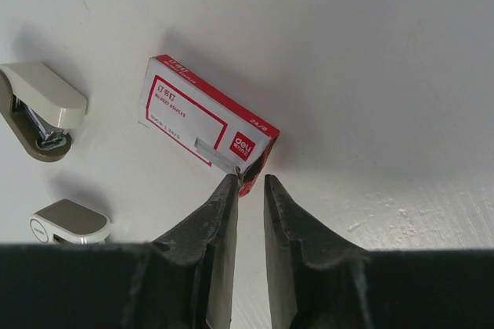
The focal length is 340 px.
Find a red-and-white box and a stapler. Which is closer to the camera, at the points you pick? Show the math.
Red-and-white box: at (225, 137), depth ≈ 15.0 cm
Stapler: at (40, 104), depth ≈ 19.8 cm
Comparison: 15.0 < 19.8
Closer: red-and-white box
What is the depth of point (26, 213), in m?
0.307
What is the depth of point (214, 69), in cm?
15.8
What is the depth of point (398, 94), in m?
0.122
